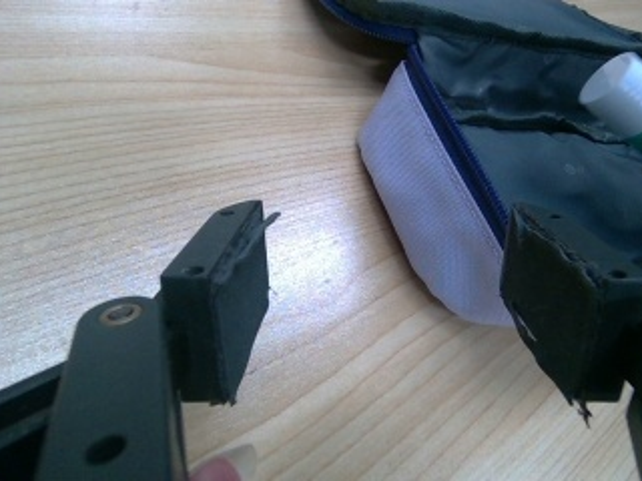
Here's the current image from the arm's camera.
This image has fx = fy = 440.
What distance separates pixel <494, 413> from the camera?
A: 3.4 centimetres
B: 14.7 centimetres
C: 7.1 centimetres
B
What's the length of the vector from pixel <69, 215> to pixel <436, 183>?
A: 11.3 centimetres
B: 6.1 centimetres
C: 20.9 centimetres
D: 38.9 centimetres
A
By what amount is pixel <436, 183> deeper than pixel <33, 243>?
2.2 centimetres
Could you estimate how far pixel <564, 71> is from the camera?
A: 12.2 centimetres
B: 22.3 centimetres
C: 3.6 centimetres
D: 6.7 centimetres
B
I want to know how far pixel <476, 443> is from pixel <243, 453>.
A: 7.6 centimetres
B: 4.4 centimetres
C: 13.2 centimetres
A
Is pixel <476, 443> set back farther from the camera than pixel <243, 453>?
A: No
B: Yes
B
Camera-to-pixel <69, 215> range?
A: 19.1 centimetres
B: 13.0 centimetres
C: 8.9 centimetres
B
